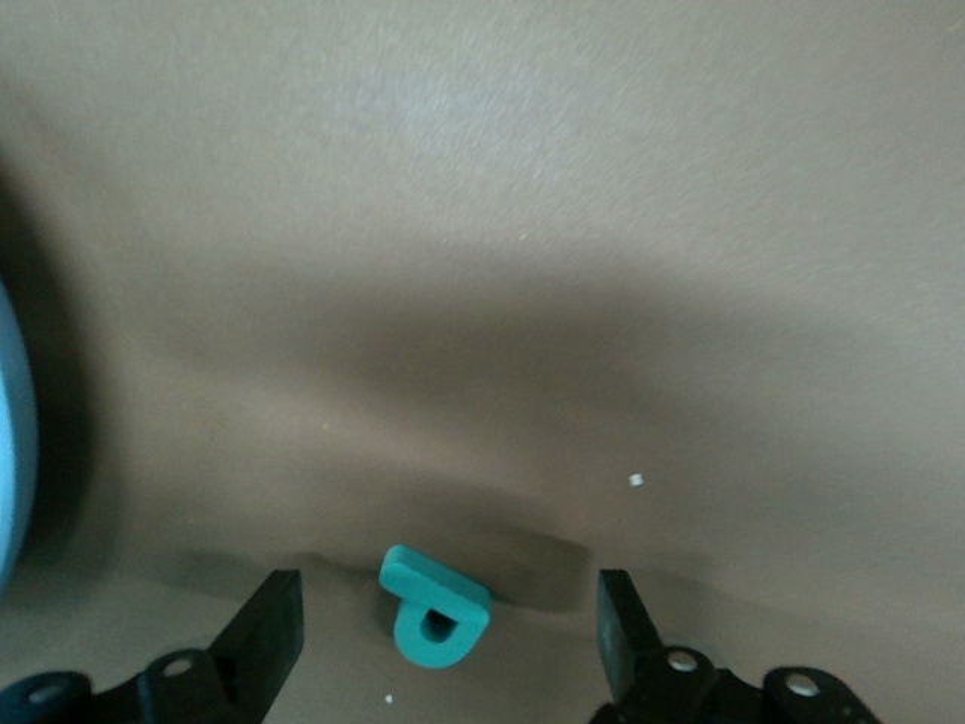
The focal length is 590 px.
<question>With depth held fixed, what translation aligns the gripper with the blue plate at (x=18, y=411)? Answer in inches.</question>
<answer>3.5 inches to the left, 2.2 inches up.</answer>
